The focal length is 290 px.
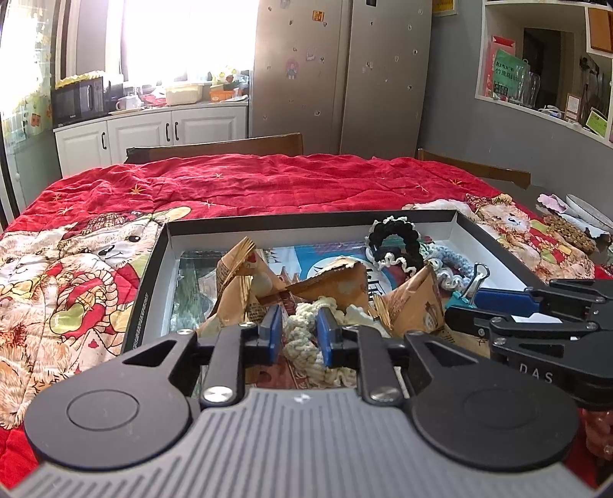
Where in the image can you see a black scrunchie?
(397, 239)

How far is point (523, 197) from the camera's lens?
0.58 metres

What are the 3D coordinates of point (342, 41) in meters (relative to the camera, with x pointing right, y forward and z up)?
(0.185, 1.098, 0.961)

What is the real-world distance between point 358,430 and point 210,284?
189 millimetres

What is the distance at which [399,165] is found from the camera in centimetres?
56.2

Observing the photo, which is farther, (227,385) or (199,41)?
(199,41)

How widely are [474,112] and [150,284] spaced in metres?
1.43

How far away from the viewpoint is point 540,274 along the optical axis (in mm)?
267

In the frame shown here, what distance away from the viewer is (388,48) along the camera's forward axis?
1.14m

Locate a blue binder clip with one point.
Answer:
(466, 295)

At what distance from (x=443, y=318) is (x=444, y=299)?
0.147 feet

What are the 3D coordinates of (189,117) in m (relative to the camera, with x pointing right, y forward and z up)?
(-0.670, 1.463, 0.743)

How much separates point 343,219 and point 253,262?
0.391 ft

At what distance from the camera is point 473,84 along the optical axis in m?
1.02

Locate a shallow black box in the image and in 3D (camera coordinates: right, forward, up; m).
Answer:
(307, 219), at (0.003, 0.267, 0.023)

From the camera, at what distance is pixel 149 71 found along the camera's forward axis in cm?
159.9

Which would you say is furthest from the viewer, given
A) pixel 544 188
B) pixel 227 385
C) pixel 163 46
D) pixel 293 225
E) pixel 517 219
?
pixel 163 46

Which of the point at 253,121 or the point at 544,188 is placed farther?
the point at 253,121

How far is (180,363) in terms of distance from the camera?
0.07m

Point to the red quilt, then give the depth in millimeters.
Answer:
[268, 184], 412 millimeters

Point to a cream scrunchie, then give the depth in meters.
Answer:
(307, 337), 0.161 meters

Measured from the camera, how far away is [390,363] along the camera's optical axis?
0.07 meters
